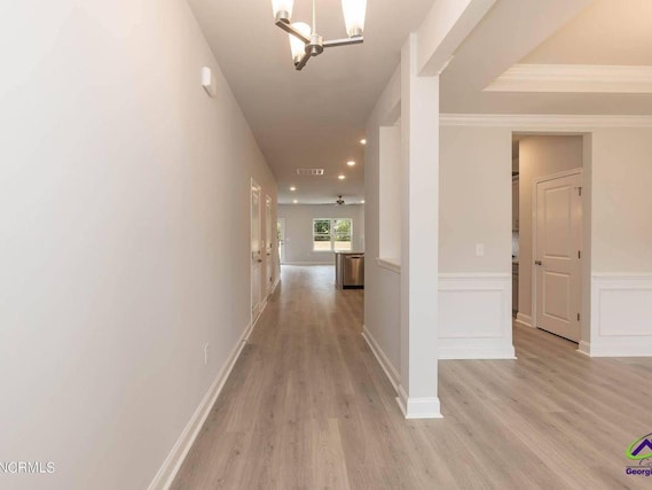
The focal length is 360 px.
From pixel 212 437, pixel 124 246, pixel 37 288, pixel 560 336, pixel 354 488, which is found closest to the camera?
pixel 37 288

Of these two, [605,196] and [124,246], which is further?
[605,196]

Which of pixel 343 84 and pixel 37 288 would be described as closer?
pixel 37 288

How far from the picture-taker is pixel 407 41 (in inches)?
98.4

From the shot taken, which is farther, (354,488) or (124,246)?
(354,488)

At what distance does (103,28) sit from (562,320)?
4990 millimetres

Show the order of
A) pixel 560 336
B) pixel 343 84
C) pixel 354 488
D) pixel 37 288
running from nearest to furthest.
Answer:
pixel 37 288, pixel 354 488, pixel 343 84, pixel 560 336

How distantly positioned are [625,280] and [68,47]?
4.78 meters

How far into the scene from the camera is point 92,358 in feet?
3.77

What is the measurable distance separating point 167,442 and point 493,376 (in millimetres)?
2643

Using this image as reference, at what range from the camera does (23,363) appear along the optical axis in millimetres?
867

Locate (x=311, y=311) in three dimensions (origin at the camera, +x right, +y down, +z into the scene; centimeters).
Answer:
(-25, 109, 586)

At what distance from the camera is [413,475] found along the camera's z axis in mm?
1808

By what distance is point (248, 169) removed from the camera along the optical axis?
171 inches

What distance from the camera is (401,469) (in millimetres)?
1853

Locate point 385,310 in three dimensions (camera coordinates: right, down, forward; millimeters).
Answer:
(553, 608, 3335)

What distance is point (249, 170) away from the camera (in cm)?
443

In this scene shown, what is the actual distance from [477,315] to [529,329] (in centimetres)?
151

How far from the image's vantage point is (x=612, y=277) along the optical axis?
3.72m

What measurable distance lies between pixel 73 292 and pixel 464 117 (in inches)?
144

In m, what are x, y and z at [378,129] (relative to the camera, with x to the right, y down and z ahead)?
(0.53, -1.17, 3.60)

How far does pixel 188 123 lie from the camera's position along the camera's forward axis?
2.12 meters

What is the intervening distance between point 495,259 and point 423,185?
1794 millimetres
